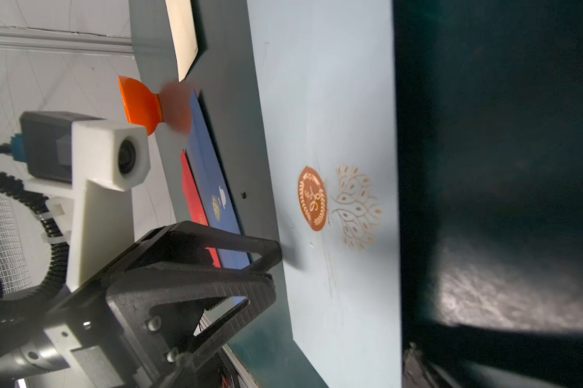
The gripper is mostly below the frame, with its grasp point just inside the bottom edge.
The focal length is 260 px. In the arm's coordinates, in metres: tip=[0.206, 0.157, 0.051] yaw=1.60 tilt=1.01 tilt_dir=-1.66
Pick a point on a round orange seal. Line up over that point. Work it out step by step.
Round orange seal: pixel (311, 189)
Going straight down, the gripper lands at: (378, 324)
Error right in the picture ≈ -0.050 m
Error up in the picture ≈ 0.046 m
Picture right, in the arm's axes = (cos(yaw), sin(yaw)) = (cos(1.60), sin(1.60)) = (-0.029, 1.000)
Picture up, in the arm's axes = (-sin(yaw), cos(yaw)) = (-1.000, -0.029)
Move = error right × picture right + error up × picture up = -0.050 × (-0.029, 1.000) + 0.046 × (-1.000, -0.029) = (-0.045, -0.051) m
Goal = tip + move = (0.206, 0.157) + (-0.045, -0.051) = (0.161, 0.106) m
Distance to move = √((-0.045)² + (-0.051)²) = 0.068 m
Already lined up (within 0.02 m)? 0.068 ≥ 0.02, so no
